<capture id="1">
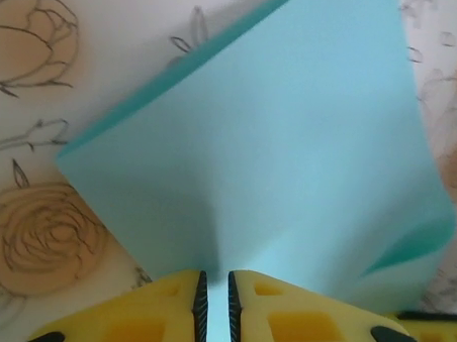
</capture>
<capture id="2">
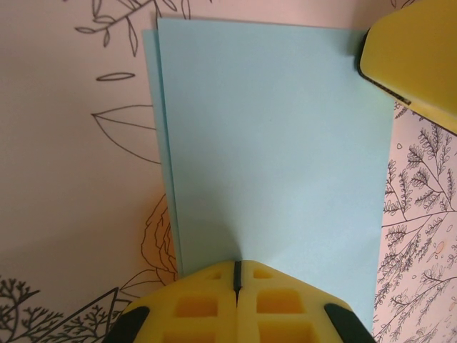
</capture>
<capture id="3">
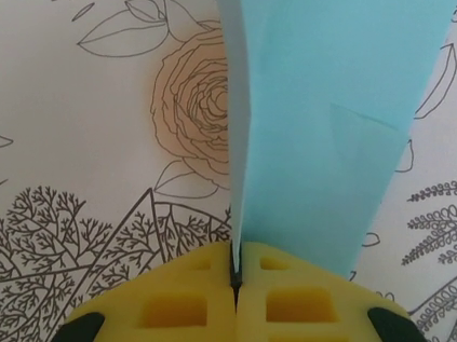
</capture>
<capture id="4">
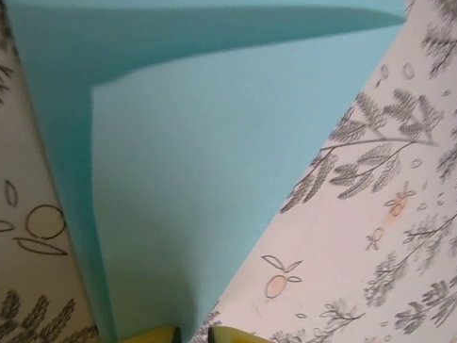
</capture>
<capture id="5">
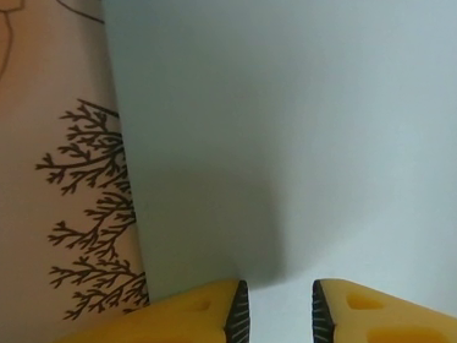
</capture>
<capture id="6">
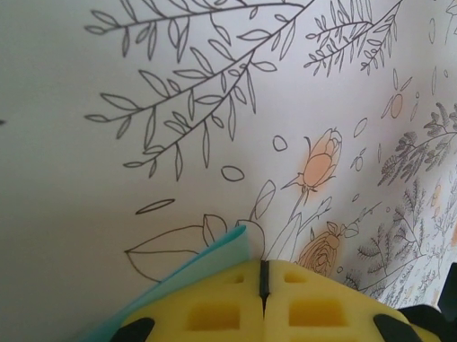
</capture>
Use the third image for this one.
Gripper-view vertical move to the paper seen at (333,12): Up
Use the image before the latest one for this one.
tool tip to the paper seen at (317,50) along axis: 0.013 metres
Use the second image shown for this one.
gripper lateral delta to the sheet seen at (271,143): 0.011 metres to the right
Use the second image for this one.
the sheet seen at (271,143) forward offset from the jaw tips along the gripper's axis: 0.012 metres
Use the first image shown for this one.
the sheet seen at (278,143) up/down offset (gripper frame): 0.026 metres up
